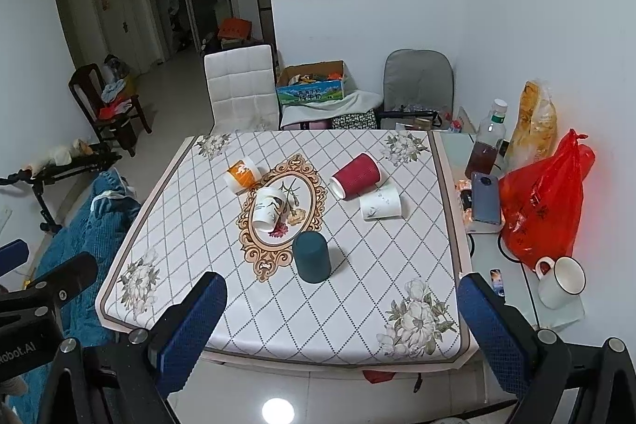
In this photo, which edge of the dark teal cup @ (311,256) faces toward the white mug: left or right?
Answer: Right
In a vertically flipped version of this photo, is the white mug on the right or left?
Answer: Right
To wedge a folded napkin into the gap between the phone and the orange cup @ (243,173), which side of the orange cup @ (243,173) should it go against, from the camera's view: left or right?
Answer: Right
If this photo were flipped top-to-bottom, which side of the phone would the white printed cup @ (270,207) be on: right or left?
Answer: Left
Considering only the white mug and the bottle @ (485,142), is the white mug in the background or the foreground?
Answer: The foreground
